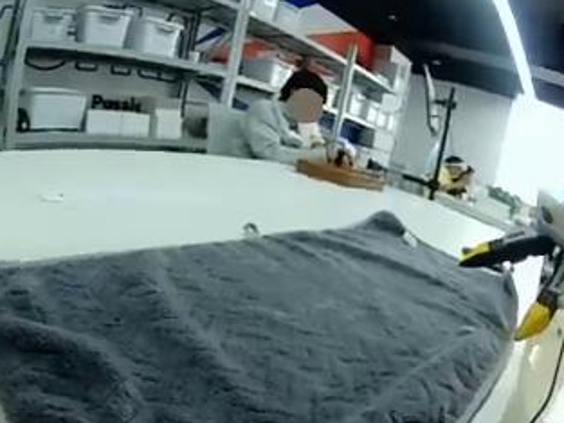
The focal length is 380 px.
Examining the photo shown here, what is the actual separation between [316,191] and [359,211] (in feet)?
0.622

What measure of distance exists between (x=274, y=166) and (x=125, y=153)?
0.662 metres

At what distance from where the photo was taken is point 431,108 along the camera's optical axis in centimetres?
210.2

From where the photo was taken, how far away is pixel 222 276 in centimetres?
33.5

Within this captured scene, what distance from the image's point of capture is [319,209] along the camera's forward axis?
79.0 centimetres

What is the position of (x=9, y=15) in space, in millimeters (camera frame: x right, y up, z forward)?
(-1739, 1500, 1879)

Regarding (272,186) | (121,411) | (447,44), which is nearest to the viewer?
(121,411)

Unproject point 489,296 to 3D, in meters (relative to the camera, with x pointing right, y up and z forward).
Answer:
(0.308, -0.106, 0.492)

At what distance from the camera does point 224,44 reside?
311.2 cm

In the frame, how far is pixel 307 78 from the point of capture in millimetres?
2023

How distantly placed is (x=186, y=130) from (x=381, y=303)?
2.868 m

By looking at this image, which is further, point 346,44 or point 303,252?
point 346,44

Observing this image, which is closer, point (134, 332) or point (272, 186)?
point (134, 332)

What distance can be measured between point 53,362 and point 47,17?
240.6 cm

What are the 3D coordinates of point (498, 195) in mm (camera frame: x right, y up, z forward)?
(2190, 272, 3429)

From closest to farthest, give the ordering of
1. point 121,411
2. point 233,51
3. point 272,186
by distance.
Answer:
point 121,411 → point 272,186 → point 233,51

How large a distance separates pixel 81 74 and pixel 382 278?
2.789 meters

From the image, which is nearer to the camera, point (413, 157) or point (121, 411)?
point (121, 411)

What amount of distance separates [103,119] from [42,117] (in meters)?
0.427

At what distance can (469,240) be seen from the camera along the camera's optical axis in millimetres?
996

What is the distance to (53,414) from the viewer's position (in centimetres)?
13.0

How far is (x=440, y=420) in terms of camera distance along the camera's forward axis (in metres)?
0.196

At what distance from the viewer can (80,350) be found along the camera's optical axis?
180 mm
